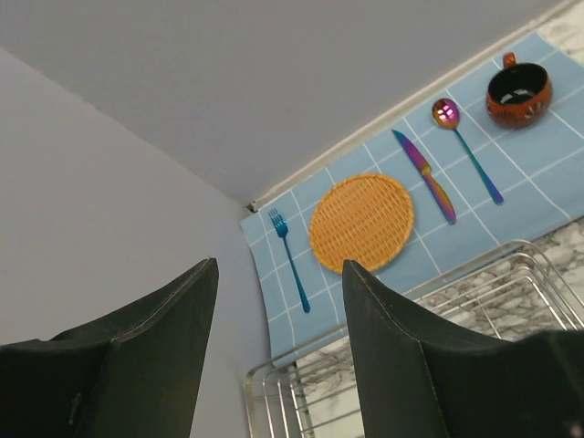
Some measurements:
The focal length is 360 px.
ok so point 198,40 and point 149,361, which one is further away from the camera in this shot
point 198,40
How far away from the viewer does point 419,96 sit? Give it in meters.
0.65
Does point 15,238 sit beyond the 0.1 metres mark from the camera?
Yes.
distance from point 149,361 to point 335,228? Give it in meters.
0.54
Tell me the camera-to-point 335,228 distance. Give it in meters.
0.61
